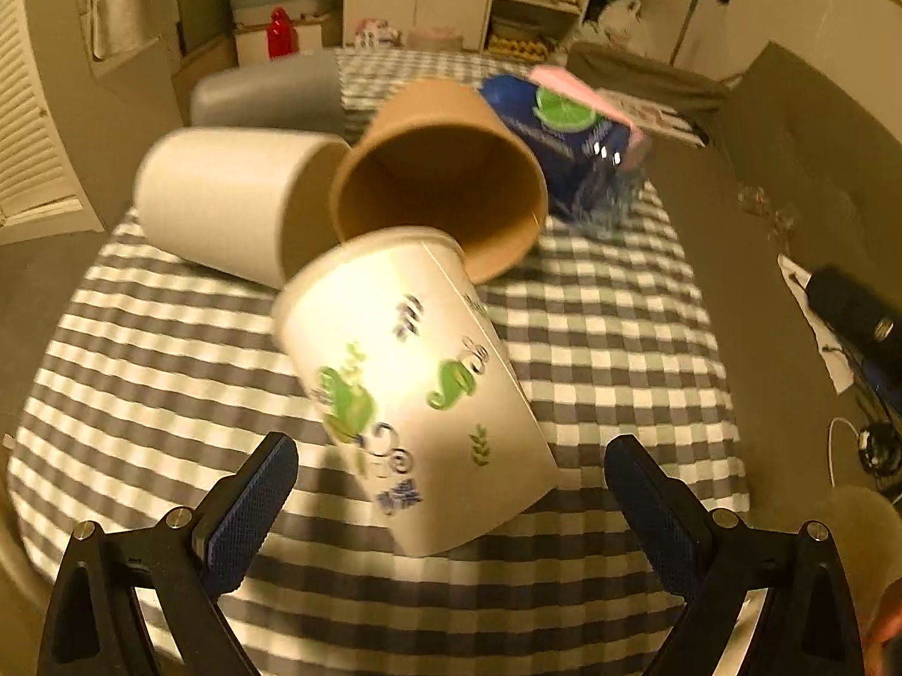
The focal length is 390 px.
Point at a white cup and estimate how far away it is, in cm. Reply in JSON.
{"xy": [389, 339], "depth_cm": 9.6}
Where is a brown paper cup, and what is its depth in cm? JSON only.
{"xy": [438, 161], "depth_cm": 20.5}
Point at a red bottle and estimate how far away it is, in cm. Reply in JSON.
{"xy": [281, 37], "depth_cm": 125.3}
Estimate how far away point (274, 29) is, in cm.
120.6
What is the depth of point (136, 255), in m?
0.173
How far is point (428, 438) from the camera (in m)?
0.094
